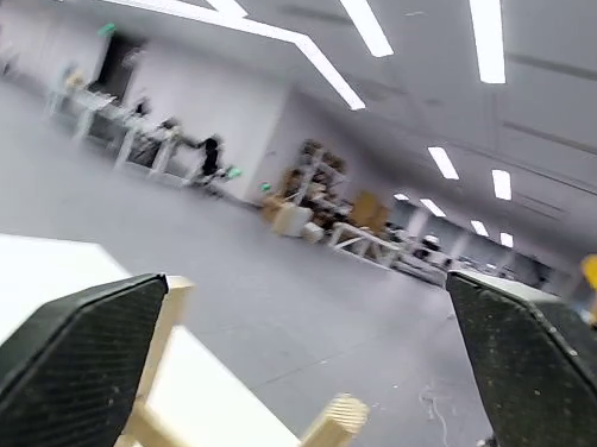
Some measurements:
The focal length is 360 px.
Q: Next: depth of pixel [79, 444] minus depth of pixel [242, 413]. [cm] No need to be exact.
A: -46 cm
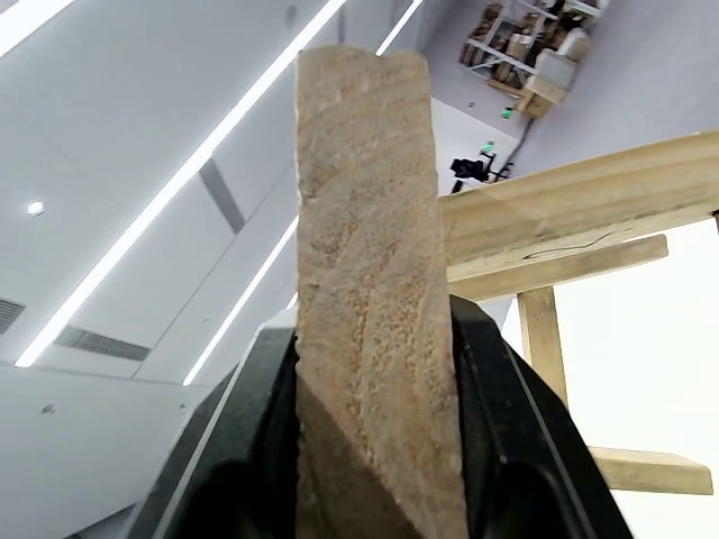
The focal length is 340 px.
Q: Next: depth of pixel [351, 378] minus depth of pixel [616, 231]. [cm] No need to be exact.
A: -6 cm
